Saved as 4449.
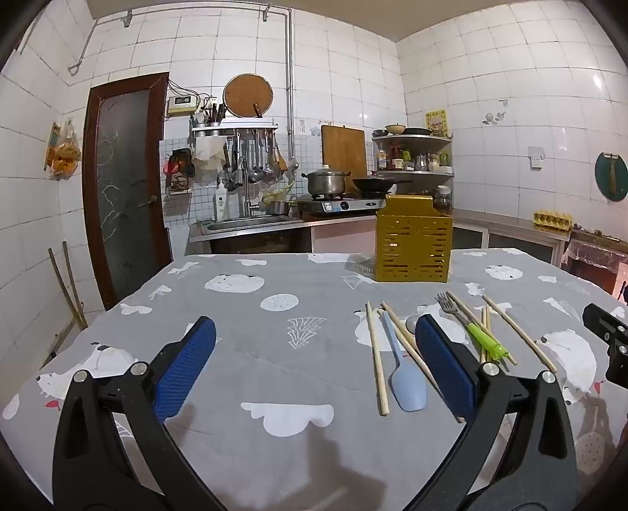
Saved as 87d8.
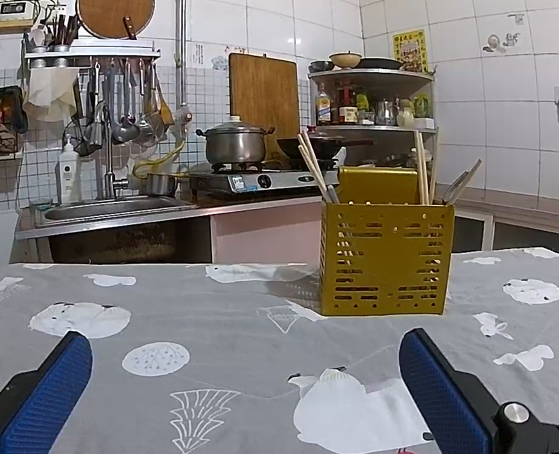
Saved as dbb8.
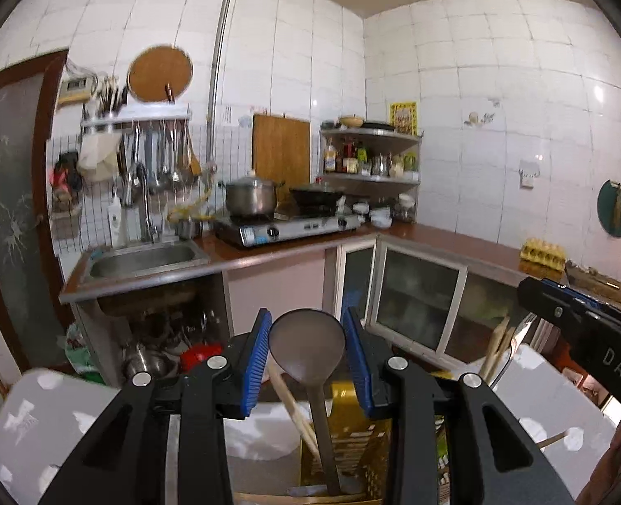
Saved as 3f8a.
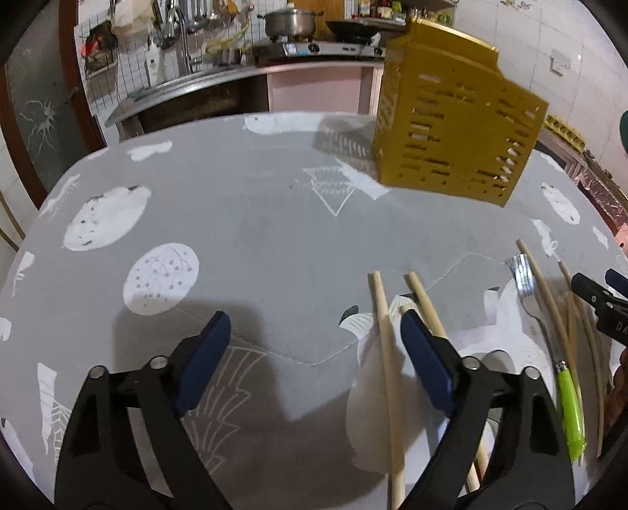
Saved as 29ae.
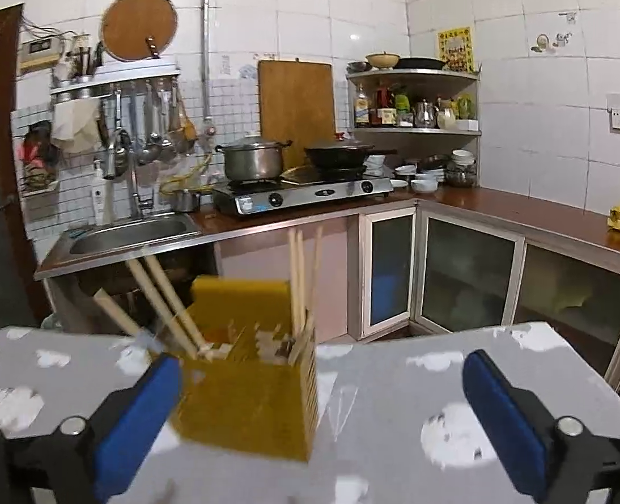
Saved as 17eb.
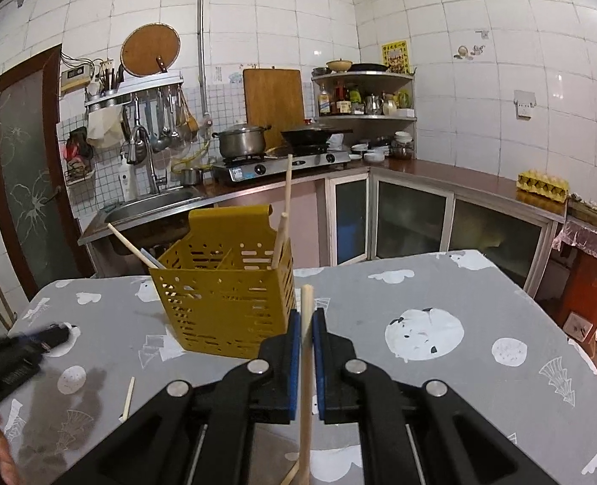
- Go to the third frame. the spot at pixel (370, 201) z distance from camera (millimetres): 2002
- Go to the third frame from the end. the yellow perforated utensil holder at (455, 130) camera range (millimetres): 157
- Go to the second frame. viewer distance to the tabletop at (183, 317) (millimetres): 400
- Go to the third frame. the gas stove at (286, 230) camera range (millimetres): 1102
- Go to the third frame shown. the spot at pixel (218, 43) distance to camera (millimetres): 1040
